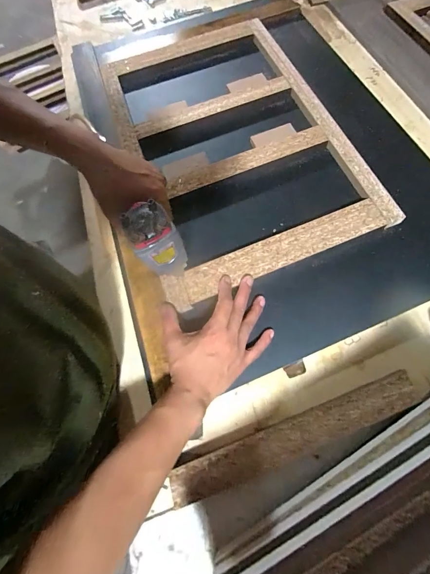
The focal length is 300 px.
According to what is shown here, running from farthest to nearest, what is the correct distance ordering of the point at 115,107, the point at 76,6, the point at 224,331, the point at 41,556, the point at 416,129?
the point at 76,6
the point at 115,107
the point at 416,129
the point at 224,331
the point at 41,556

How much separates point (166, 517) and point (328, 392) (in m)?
0.24

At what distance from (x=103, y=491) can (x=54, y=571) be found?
5.0 centimetres

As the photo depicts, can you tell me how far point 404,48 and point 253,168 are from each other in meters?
0.47

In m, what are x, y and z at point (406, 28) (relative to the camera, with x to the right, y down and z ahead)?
(0.426, -0.572, 0.535)

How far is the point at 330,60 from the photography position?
553mm

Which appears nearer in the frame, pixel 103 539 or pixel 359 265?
pixel 103 539

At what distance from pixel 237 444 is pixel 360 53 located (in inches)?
30.68

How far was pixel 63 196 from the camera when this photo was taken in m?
1.71

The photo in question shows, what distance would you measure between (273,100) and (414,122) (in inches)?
10.76

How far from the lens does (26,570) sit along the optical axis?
0.26 m

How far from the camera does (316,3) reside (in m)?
0.62

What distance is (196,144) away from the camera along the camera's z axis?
52.5 cm

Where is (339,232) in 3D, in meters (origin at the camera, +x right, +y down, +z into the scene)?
(0.187, -0.084, 0.425)

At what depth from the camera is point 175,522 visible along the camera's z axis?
0.41 metres

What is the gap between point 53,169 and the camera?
168.7 cm

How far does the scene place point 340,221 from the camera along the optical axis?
1.408 feet

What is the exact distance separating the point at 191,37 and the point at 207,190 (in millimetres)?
415

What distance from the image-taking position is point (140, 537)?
40.6cm

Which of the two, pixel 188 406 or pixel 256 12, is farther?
pixel 256 12

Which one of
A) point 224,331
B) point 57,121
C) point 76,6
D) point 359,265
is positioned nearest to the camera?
point 57,121

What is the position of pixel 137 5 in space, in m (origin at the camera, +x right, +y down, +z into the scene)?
(-0.206, -0.748, 0.691)

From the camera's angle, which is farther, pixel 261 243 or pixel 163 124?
pixel 163 124
